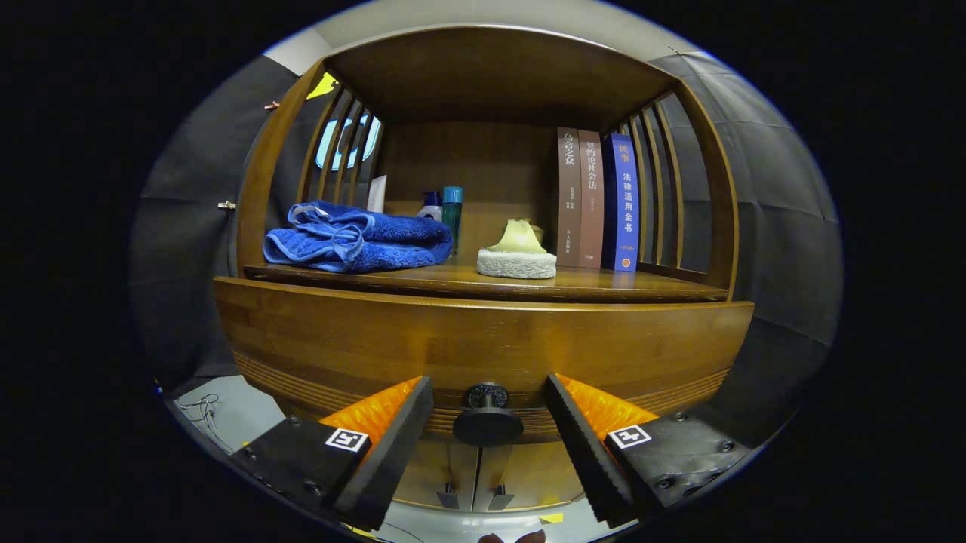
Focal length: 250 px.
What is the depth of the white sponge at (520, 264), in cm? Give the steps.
Real size ≈ 6.7 cm
Endpoints: (477, 261), (555, 267)
Apparent size = √((555 - 477)² + (267 - 261)²) = 78 px
Distance = focal length · real size / apparent size = 250 · 6.7 / 78 = 21.5 cm
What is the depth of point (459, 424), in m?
0.106
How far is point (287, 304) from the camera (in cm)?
12.8
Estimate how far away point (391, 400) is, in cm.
10.6
